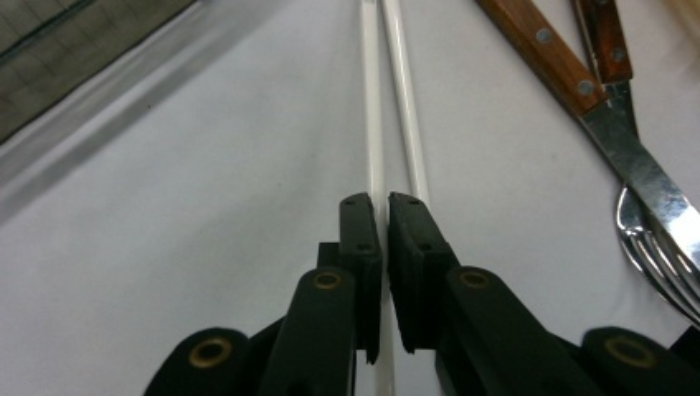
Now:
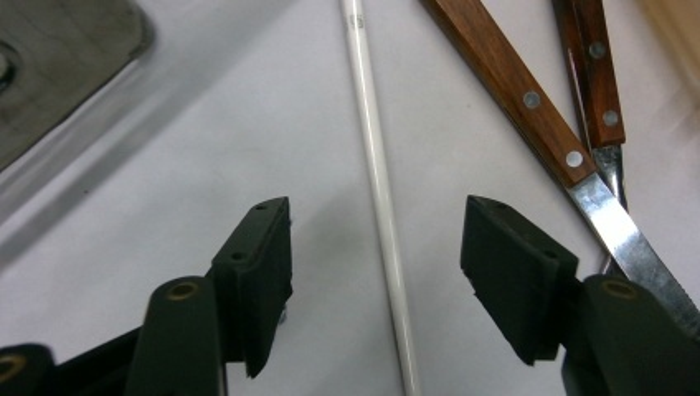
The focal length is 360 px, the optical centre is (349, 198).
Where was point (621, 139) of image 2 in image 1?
[629, 74]
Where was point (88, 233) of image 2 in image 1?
[147, 142]
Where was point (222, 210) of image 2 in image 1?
[265, 127]
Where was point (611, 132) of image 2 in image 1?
[619, 67]
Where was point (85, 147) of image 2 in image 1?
[151, 69]
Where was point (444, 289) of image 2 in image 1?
[467, 208]
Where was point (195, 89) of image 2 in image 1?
[248, 26]
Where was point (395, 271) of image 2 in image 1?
[421, 188]
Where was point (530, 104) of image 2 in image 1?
[543, 40]
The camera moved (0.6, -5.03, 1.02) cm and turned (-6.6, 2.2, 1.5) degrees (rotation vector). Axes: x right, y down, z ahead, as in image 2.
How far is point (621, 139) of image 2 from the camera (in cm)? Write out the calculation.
Same point in image 1: (629, 74)
Lens distortion: small
With the camera's turn undone = (629, 74) rotated by (6.6, -2.2, -1.5) degrees = (616, 23)
Shift in y = 23 - 139 = -116 px
Pixels from centre = 23 - 198 = -175 px
Depth = (focal length × move down - pixels from centre × move ahead) / shift = (360 × (-5.03) - (-175) × 1.02) / (-116) = (-1810.8 - (-178.5)) / (-116) = -1632.3 / (-116) = 14.1 cm
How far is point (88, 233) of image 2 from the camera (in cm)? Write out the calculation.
Same point in image 1: (147, 142)
Lens distortion: small
With the camera's turn undone = (147, 142) rotated by (6.6, -2.2, -1.5) degrees = (121, 103)
Shift in y = 103 - 233 = -130 px
Pixels from centre = 103 - 198 = -95 px
Depth = (focal length × move down - pixels from centre × move ahead) / shift = (360 × (-5.03) - (-95) × 1.02) / (-130) = (-1810.8 - (-96.9)) / (-130) = -1713.9 / (-130) = 13.2 cm
